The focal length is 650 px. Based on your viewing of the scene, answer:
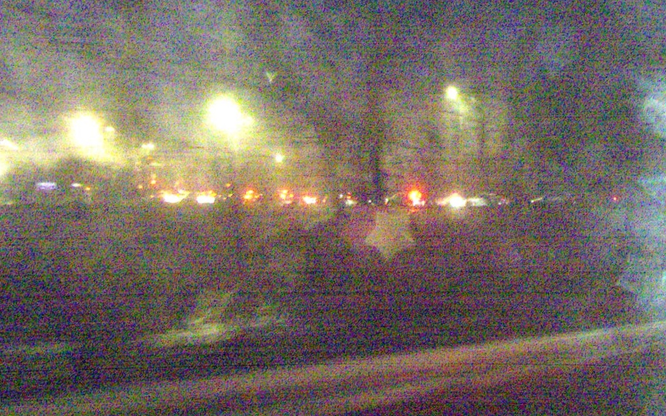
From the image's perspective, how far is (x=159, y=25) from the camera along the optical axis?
774cm

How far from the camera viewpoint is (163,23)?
25.4 feet

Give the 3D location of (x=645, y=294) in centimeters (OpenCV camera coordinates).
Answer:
(437, 119, 864)

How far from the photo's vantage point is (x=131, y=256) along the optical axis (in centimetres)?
1012

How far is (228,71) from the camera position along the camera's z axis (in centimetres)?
1407

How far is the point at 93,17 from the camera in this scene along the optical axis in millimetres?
6701

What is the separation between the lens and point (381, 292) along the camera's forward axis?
376 inches

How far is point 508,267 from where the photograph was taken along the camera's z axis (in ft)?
32.9

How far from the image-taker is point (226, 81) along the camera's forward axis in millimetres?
13077

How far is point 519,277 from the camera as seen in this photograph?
347 inches
